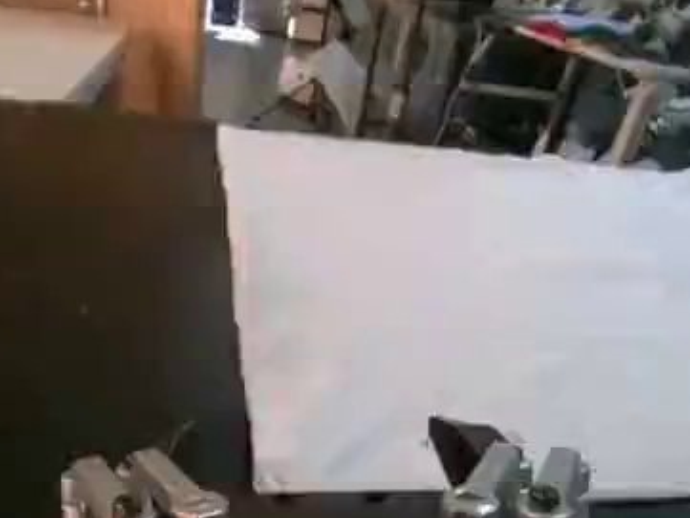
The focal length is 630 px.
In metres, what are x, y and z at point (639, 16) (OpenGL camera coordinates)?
(1.242, 1.028, -2.839)

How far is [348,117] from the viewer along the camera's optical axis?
3402 mm

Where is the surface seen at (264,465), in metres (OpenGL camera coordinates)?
(-0.034, -0.088, -0.262)

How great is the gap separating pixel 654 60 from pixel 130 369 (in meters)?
1.879

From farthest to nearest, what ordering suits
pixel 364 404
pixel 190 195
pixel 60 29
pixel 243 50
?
pixel 243 50 → pixel 60 29 → pixel 190 195 → pixel 364 404

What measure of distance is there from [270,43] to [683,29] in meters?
4.055

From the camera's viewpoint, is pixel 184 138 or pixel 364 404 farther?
pixel 184 138

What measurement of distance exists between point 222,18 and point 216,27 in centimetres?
16.6

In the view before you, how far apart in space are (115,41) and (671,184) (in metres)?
0.812

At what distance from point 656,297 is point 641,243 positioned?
0.343ft

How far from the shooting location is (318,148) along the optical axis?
0.648 metres

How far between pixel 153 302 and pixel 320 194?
8.78 inches

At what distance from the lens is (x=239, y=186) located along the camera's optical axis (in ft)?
1.739

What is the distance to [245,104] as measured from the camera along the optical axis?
3.902m

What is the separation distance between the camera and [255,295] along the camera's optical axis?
383 millimetres

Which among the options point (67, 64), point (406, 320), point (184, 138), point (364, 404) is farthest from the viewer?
point (67, 64)

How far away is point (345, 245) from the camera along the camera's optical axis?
468 mm

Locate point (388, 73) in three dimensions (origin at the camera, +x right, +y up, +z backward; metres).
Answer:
(0.234, 1.025, -3.593)

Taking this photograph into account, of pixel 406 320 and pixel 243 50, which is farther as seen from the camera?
pixel 243 50

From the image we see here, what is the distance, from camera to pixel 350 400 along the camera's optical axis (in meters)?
0.313

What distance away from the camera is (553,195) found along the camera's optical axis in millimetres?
649

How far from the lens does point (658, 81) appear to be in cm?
171.9
